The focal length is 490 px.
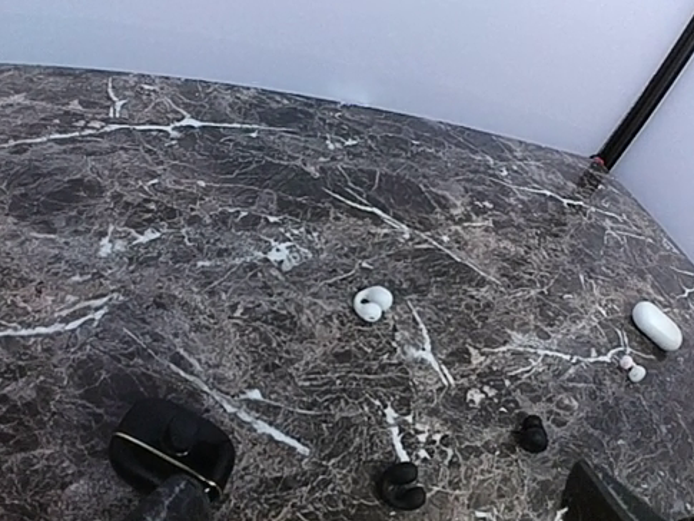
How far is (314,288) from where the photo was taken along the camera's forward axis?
0.32 metres

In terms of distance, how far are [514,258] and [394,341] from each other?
0.19 meters

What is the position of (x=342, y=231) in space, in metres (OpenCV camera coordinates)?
(-0.003, -0.022, 0.375)

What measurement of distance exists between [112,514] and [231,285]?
0.15m

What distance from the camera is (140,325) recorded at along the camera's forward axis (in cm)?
25.0

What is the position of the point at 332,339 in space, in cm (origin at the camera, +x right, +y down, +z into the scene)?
(-0.9, 4.8, 29.5)

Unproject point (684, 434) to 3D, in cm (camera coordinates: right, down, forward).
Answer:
(30.2, 16.2, 35.2)

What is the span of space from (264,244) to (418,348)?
0.410 ft

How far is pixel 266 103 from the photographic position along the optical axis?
0.47 meters

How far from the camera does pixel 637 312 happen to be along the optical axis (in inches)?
17.55

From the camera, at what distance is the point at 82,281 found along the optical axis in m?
0.25

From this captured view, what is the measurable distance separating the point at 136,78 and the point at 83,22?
0.276 ft

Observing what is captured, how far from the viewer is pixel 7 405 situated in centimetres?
18.7

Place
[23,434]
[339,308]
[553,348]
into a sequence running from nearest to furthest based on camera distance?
1. [23,434]
2. [339,308]
3. [553,348]

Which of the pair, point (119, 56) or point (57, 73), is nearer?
point (57, 73)

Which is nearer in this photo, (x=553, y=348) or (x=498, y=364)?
(x=498, y=364)

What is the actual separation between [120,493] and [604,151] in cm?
97.3

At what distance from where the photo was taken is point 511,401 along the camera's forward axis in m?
0.31

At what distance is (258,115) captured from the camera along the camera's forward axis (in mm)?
452

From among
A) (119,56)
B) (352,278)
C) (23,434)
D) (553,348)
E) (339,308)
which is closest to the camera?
(23,434)

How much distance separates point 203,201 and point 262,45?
24.4cm

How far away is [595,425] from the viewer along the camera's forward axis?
324 millimetres

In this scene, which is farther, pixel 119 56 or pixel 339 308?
pixel 119 56
